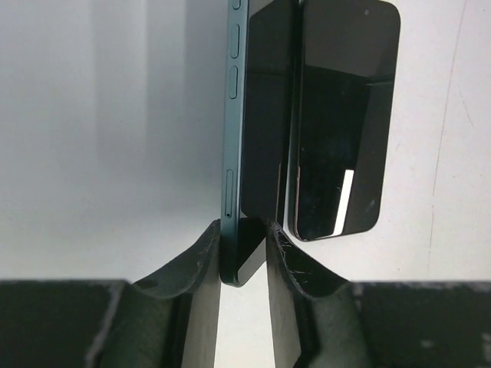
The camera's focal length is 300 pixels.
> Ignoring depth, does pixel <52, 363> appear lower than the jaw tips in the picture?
Yes.
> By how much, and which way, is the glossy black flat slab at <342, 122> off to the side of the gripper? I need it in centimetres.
About 6 centimeters right.
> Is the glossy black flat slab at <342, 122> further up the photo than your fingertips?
Yes.
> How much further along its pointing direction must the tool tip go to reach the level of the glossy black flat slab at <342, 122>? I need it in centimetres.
7 centimeters.
